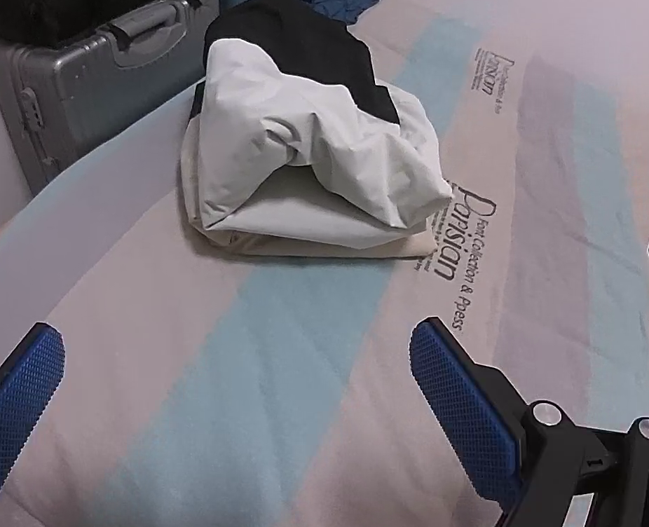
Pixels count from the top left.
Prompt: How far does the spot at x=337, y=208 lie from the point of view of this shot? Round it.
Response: ~41 cm

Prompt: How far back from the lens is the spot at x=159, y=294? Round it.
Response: ~40 cm

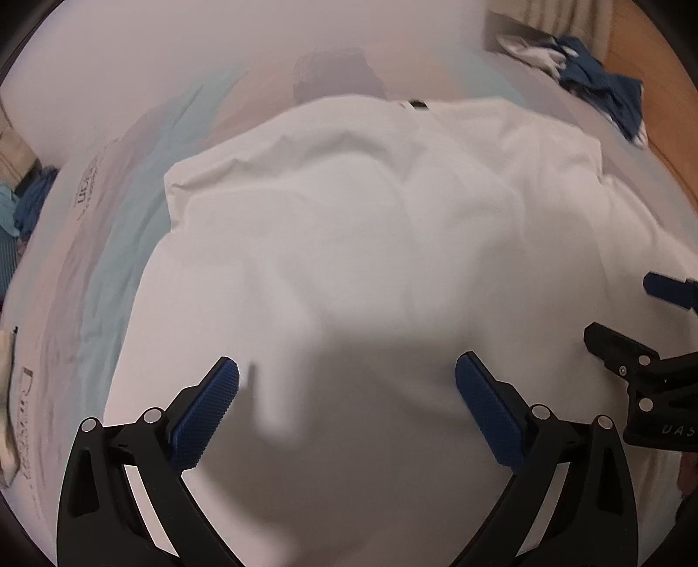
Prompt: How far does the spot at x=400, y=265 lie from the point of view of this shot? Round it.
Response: ~17 cm

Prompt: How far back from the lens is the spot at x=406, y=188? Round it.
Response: ~19 cm

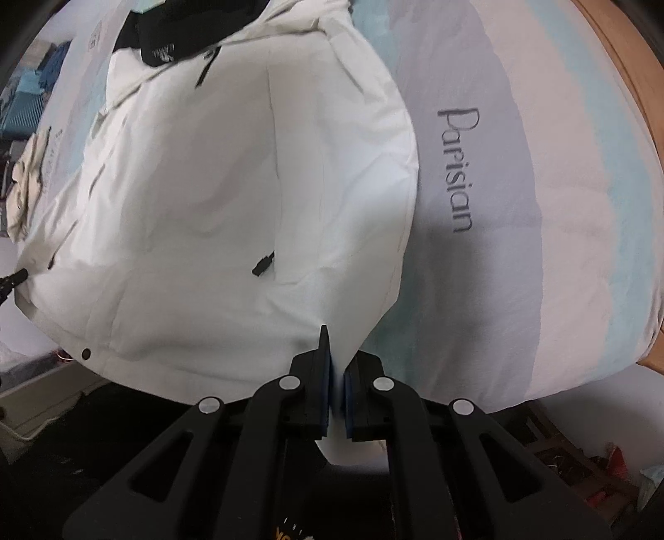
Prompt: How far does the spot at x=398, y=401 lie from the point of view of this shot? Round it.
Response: ~7 cm

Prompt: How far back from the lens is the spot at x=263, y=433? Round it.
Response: ~6 cm

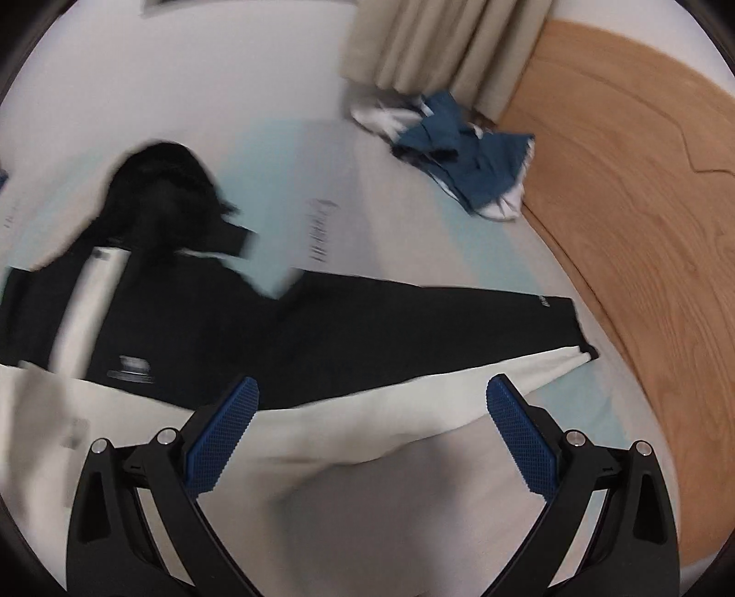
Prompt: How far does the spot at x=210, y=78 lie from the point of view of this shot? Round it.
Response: ~51 cm

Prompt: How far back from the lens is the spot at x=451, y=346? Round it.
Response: ~34 cm

